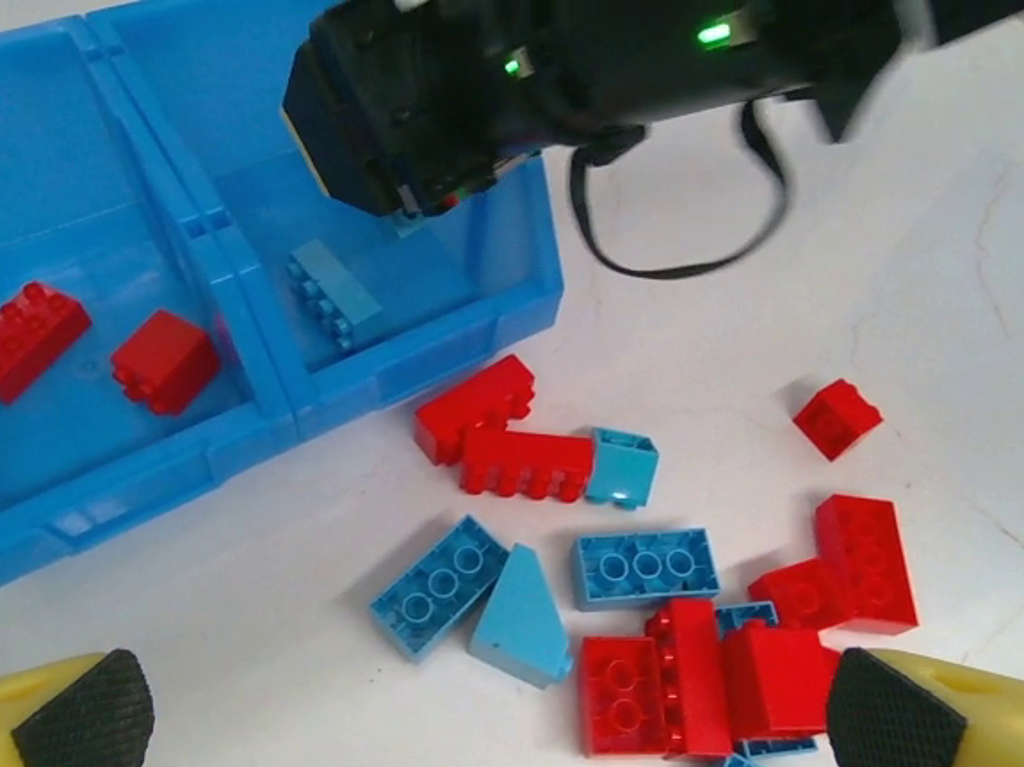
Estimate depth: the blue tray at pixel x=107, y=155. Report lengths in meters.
Roughly 0.408 meters from the viewpoint.
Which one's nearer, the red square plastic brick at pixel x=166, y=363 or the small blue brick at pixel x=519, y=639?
The small blue brick is closer to the camera.
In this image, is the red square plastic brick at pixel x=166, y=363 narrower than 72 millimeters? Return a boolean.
true
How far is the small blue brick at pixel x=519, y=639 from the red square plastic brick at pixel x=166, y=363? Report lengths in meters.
It comes to 0.217 meters.
